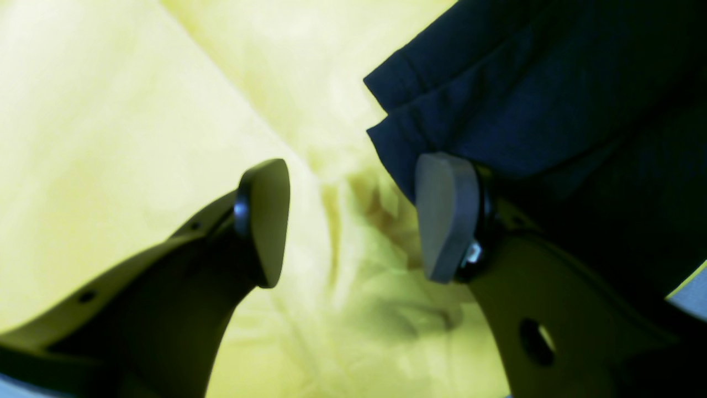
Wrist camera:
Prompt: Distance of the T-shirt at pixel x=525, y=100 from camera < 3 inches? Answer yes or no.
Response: No.

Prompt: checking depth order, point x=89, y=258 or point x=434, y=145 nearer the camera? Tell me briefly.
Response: Going with point x=434, y=145.

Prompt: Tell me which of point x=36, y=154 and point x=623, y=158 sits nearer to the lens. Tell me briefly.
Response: Point x=623, y=158, by the look of it.

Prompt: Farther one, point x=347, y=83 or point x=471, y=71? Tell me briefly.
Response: Point x=347, y=83 is deeper.

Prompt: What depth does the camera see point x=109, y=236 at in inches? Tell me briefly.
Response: Somewhere near 7.1 inches.

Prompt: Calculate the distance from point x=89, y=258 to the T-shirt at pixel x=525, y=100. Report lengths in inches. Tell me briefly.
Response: approx 10.2 inches

